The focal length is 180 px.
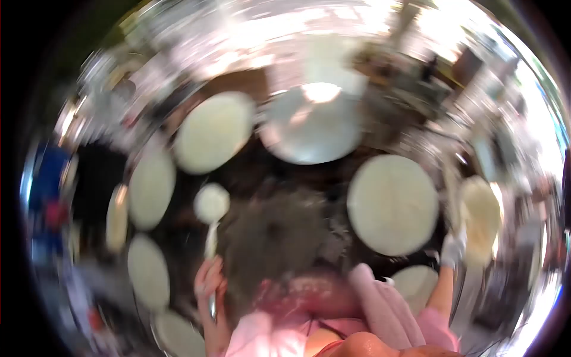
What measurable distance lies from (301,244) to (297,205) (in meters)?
0.304

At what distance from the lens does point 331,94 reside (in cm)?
69.7

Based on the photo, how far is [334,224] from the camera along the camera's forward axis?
1353 millimetres

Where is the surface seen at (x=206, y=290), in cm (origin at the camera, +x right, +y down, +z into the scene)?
(-19.5, 21.0, 30.5)

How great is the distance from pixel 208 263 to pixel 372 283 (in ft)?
1.128

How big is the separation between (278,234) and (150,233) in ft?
3.091

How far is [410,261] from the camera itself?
2.160 ft

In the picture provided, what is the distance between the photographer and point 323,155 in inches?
25.39

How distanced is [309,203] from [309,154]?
0.756 metres

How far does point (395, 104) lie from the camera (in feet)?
2.137

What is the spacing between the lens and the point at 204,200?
434 millimetres

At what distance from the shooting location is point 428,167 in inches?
53.69

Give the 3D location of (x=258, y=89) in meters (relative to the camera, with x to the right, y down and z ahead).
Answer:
(-0.324, -0.804, 1.278)

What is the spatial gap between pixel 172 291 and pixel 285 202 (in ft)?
3.230

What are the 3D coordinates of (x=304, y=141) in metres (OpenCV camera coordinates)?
(0.018, -0.176, 0.644)

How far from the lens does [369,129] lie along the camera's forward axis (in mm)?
735

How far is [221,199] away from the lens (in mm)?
435
